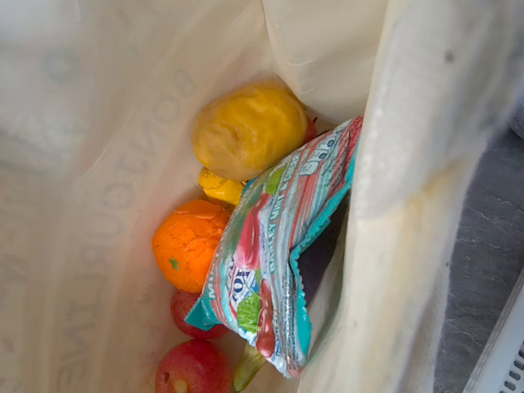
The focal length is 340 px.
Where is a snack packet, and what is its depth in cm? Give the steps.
Position in the image: (254, 291)
Edges: (246, 339), (340, 124)
Size in pixels = √((340 - 246)² + (339 - 124)²) = 235 px
Physical size ≈ 11.5 cm
Distance = focal length × physical size / size in pixels = 340 × 11.5 / 235 = 16.6 cm
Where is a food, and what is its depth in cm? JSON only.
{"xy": [194, 373], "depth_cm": 26.5}
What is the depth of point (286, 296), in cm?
14.5
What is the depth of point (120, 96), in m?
0.178
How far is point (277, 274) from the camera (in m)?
0.153
